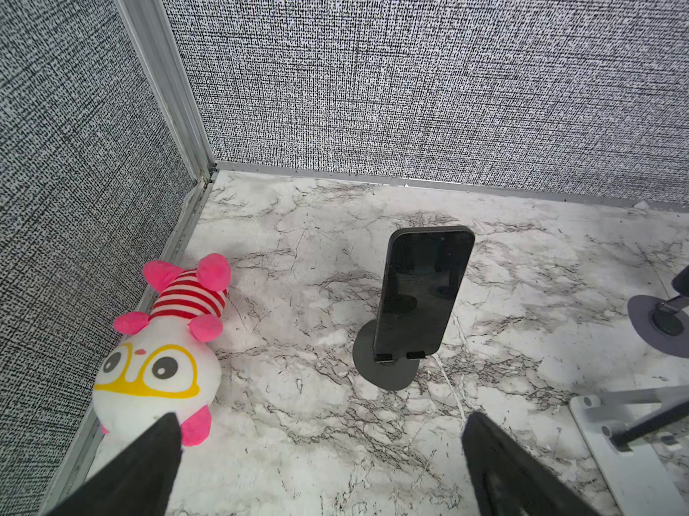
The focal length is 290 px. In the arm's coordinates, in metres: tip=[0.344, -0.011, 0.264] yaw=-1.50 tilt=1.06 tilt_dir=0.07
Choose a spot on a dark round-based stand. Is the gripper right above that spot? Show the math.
Dark round-based stand: pixel (392, 377)
Going straight down, the gripper lands at: (314, 462)
Gap right in the picture ≈ 0.095 m
Gap up in the picture ≈ 0.081 m
Picture right, in the arm's axes = (cos(yaw), sin(yaw)) = (cos(-1.50), sin(-1.50)) = (0.071, -0.997)
Picture up, in the arm's axes = (-sin(yaw), cos(yaw)) = (0.997, 0.071)
Move = gap right × picture right + gap up × picture up = 0.095 × (0.071, -0.997) + 0.081 × (0.997, 0.071) = (0.088, -0.089) m
New position = tip + move = (0.344, -0.011) + (0.088, -0.089) = (0.432, -0.100) m
Distance to move = √(0.088² + (-0.089)²) = 0.125 m
Lined up (within 0.02 m)? 0.125 ≥ 0.02, so no
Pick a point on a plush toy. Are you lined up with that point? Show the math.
Plush toy: pixel (159, 375)
Going straight down, the gripper lands at: (314, 462)
Gap right in the picture ≈ -0.149 m
Gap up in the picture ≈ 0.064 m
Picture right, in the arm's axes = (cos(yaw), sin(yaw)) = (cos(-1.50), sin(-1.50)) = (0.071, -0.997)
Picture up, in the arm's axes = (-sin(yaw), cos(yaw)) = (0.997, 0.071)
Move = gap right × picture right + gap up × picture up = -0.149 × (0.071, -0.997) + 0.064 × (0.997, 0.071) = (0.053, 0.153) m
New position = tip + move = (0.344, -0.011) + (0.053, 0.153) = (0.397, 0.142) m
Distance to move = √(0.053² + 0.153²) = 0.162 m
Lined up (within 0.02 m)? 0.162 ≥ 0.02, so no
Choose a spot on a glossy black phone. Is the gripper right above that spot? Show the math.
Glossy black phone: pixel (429, 253)
Going straight down, the gripper lands at: (314, 462)
Gap right in the picture ≈ 0.096 m
Gap up in the picture ≈ 0.133 m
Picture right, in the arm's axes = (cos(yaw), sin(yaw)) = (cos(-1.50), sin(-1.50)) = (0.071, -0.997)
Picture up, in the arm's axes = (-sin(yaw), cos(yaw)) = (0.997, 0.071)
Move = gap right × picture right + gap up × picture up = 0.096 × (0.071, -0.997) + 0.133 × (0.997, 0.071) = (0.139, -0.086) m
New position = tip + move = (0.344, -0.011) + (0.139, -0.086) = (0.483, -0.097) m
Distance to move = √(0.139² + (-0.086)²) = 0.163 m
Lined up (within 0.02 m)? 0.163 ≥ 0.02, so no
